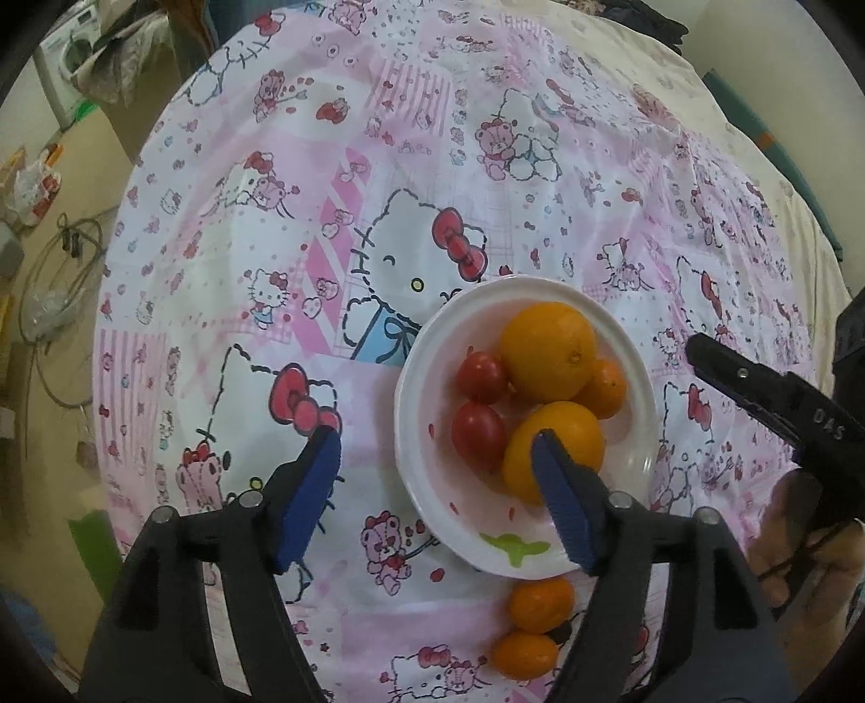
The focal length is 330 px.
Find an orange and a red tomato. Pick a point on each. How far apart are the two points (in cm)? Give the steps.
Orange: at (547, 352), depth ≈ 17.8 cm
Red tomato: at (481, 379), depth ≈ 18.9 cm
Difference across the image ≈ 3.9 cm
Depth difference = 18.9 − 17.8 = 1.1 cm
Total distance = √(difference across the image² + depth difference²) = √(3.9² + 1.1²) = 4.1 cm
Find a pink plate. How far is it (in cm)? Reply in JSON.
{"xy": [506, 538], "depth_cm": 17.6}
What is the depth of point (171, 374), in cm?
15.4
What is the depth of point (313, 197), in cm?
20.3
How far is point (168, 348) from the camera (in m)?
0.159
